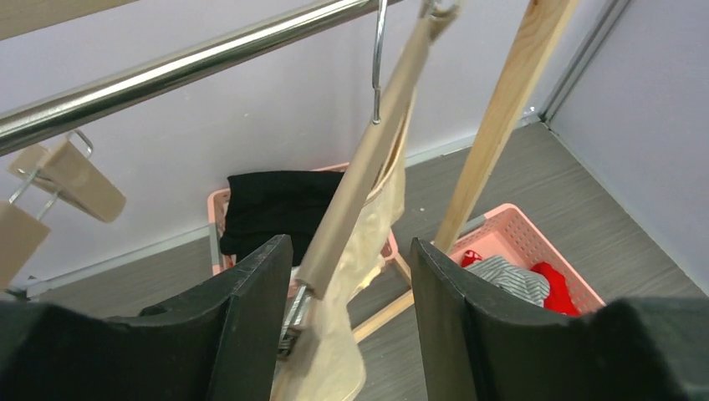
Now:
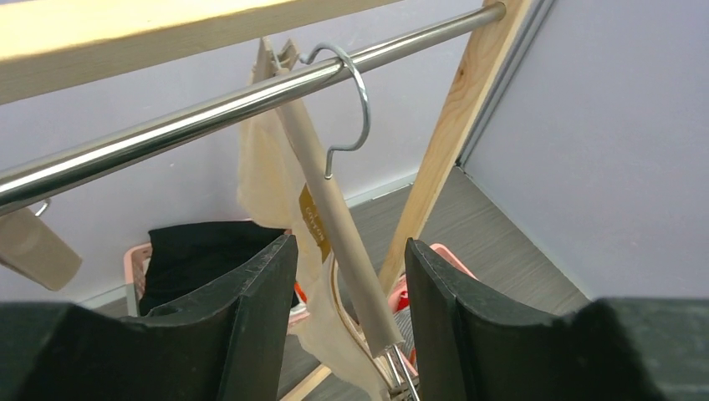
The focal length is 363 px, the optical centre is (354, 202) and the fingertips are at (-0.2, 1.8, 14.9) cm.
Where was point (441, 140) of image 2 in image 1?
[508, 83]
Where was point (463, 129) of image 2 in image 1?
[534, 70]
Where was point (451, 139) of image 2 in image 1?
[519, 83]
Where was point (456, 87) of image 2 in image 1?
[528, 20]
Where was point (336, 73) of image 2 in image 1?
[367, 1]
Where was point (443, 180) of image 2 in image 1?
[509, 129]
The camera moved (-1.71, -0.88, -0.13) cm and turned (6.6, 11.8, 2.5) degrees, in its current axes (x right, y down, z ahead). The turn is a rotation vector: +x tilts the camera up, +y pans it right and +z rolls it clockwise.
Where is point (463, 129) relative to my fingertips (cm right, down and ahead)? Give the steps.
Same point in image 1: (534, 70)
Lens distortion: small
Without the rotation = (534, 70) rotated by (-6.6, -11.8, -2.5) degrees = (440, 118)
Disparity in x = 440 − 463 = -23 px
Pixels from centre = 440 − 354 = 86 px
Depth = (focal length × move right − pixels from centre × move ahead) / disparity = (363 × (-1.71) − 86 × (-0.13)) / (-23) = (-620.73 − (-11.18)) / (-23) = -609.55 / (-23) = 26.5 cm
Right of the camera = (x − centre x) × depth / focal length = (463 − 354) × 26.5 / 363 = 8.0 cm
Down from the camera = (y − centre y) × depth / focal length = (129 − 202) × 26.5 / 363 = -5.3 cm
From the fingertips = (right, down, depth) − fingertips = (8.0, -5.3, 26.5) − (-0.2, 1.8, 14.9) = (8.2, -7.1, 11.6) cm
Between the fingers? no
